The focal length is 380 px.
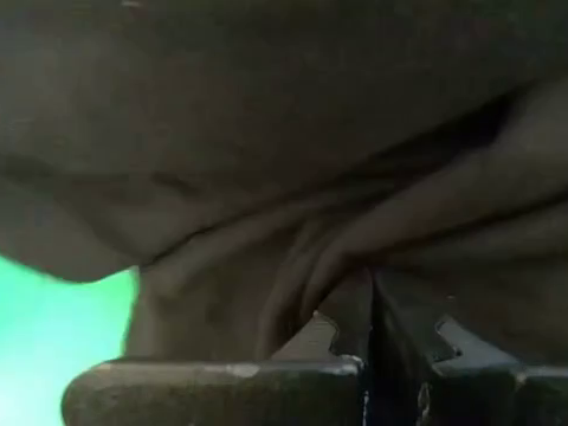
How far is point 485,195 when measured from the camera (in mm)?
98

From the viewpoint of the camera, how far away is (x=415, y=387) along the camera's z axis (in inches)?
2.35

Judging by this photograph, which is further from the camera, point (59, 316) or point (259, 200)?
point (59, 316)

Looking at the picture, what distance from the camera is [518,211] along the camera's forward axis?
0.10m

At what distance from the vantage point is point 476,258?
0.339 feet

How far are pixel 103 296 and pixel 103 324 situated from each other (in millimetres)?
12

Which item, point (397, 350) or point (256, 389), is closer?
point (256, 389)

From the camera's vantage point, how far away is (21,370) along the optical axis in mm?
178

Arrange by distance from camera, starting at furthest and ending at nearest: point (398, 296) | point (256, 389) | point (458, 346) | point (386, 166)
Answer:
point (386, 166) → point (398, 296) → point (458, 346) → point (256, 389)

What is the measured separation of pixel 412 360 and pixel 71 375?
16.1 cm

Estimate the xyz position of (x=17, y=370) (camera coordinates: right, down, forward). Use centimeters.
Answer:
(-11.7, 7.0, 17.9)

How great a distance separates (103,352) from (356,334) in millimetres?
138

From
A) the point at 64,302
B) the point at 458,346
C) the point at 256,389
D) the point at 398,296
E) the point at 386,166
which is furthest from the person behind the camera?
the point at 64,302

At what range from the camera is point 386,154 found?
109 millimetres

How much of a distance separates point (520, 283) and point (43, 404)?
0.19 metres

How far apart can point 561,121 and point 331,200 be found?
2.51 inches

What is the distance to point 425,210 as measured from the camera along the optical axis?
10.2 centimetres

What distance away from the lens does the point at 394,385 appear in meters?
0.07

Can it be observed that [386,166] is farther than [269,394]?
Yes

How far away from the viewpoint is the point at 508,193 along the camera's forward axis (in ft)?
0.32

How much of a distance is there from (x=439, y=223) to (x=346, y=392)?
0.08 m

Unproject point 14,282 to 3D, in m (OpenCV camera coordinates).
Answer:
(-0.120, 0.031, 0.182)

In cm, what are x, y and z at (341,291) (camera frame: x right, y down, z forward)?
(1.3, 1.7, 8.3)
